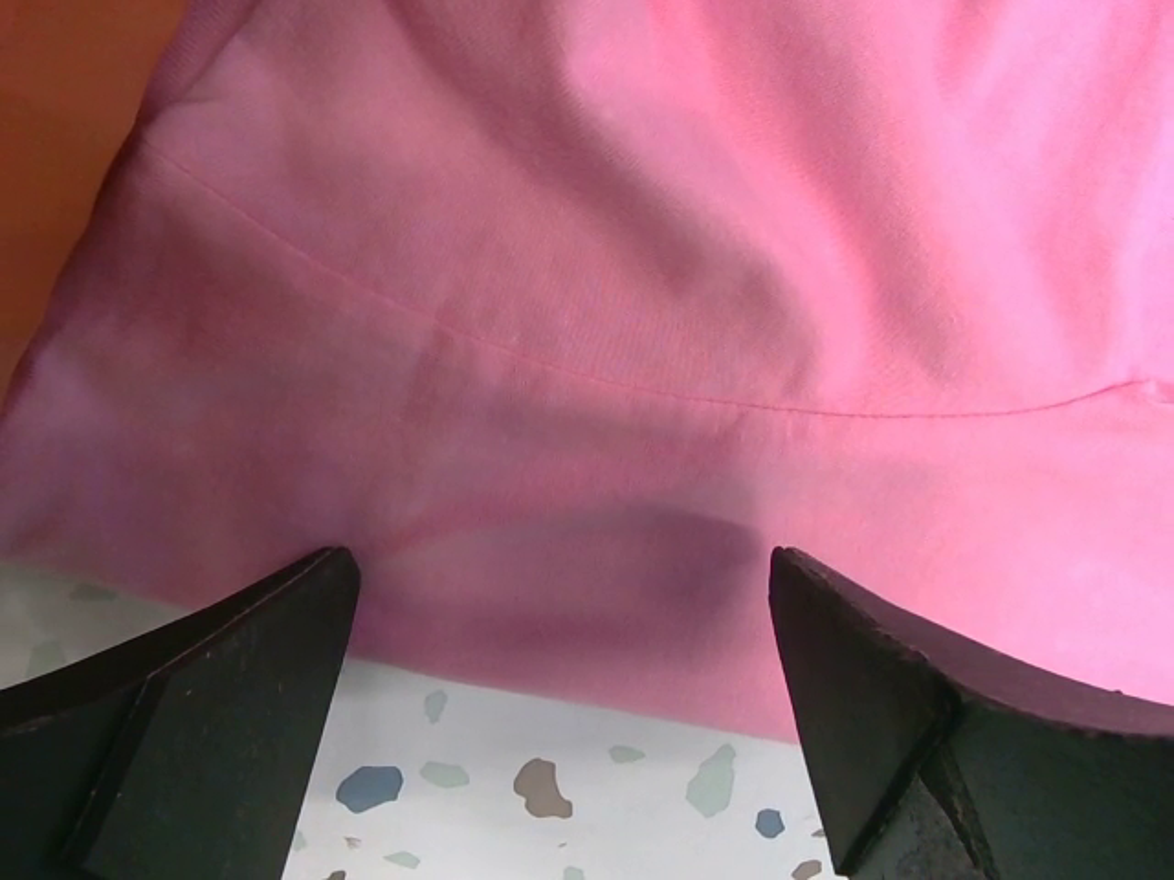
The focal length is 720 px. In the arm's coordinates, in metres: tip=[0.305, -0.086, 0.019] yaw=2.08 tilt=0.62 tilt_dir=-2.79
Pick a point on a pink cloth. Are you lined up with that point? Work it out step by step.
Pink cloth: at (642, 275)
Spot straight below the gripper: (556, 546)
Error right in the picture ≈ 0.019 m
Error up in the picture ≈ 0.058 m
Picture right, in the arm's axes = (cos(yaw), sin(yaw)) = (cos(2.08), sin(2.08)) = (-0.487, 0.873)
Picture up, in the arm's axes = (-sin(yaw), cos(yaw)) = (-0.873, -0.487)
Move = error right × picture right + error up × picture up = 0.019 × (-0.487, 0.873) + 0.058 × (-0.873, -0.487) = (-0.060, -0.012) m
New position = tip + move = (0.305, -0.086) + (-0.060, -0.012) = (0.245, -0.098) m
Length of the move = √((-0.060)² + (-0.012)²) = 0.061 m
Lined up (within 0.02 m)? 0.061 ≥ 0.02, so no
